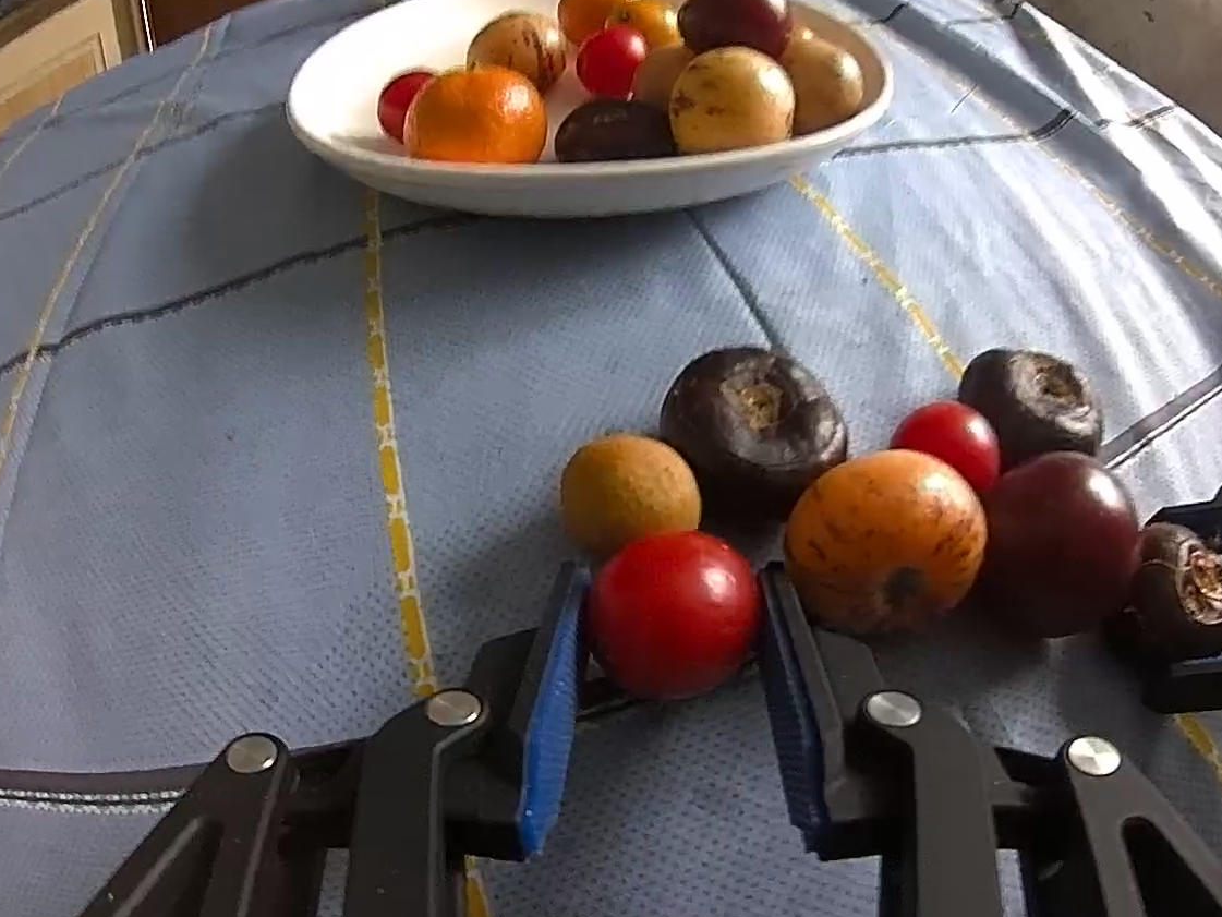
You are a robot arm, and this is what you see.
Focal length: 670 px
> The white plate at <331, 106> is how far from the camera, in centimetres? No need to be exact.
23 centimetres
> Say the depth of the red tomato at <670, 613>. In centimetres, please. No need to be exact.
10 centimetres
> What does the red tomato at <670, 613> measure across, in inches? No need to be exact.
1 inch
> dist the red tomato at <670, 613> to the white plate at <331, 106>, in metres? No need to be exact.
0.25 metres
